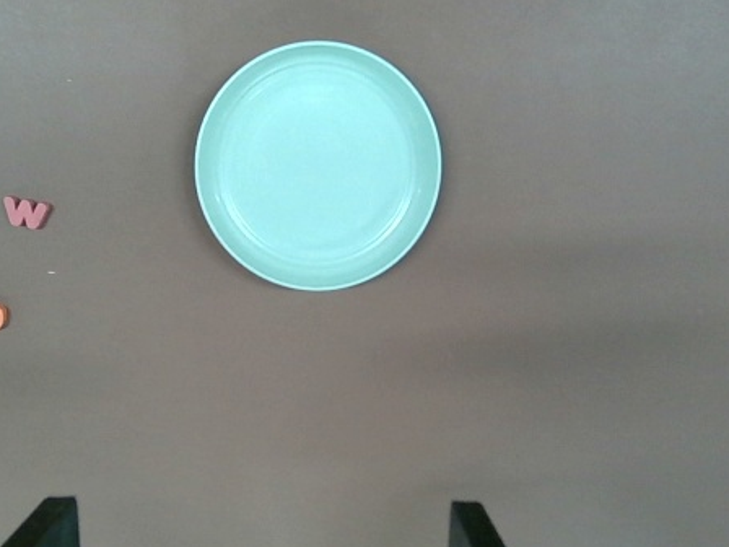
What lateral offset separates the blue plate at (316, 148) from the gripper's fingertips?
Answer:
0.018 metres to the right
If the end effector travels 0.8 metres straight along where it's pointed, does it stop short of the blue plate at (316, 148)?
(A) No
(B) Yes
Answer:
A
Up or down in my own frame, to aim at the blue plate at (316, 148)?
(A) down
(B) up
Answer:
B
